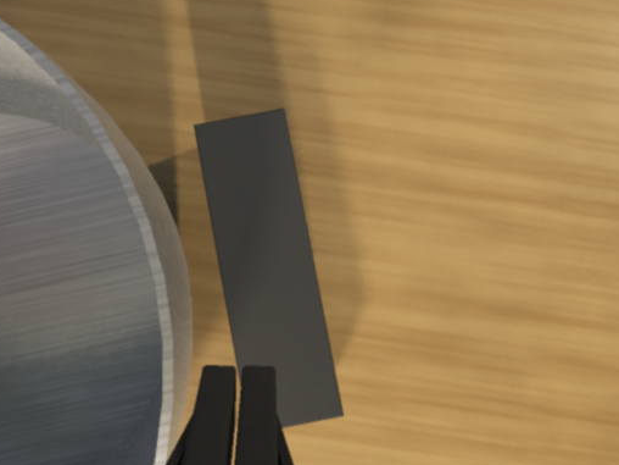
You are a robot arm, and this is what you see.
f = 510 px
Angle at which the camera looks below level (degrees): 86
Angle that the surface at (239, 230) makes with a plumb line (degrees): 90
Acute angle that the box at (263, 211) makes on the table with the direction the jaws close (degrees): 78
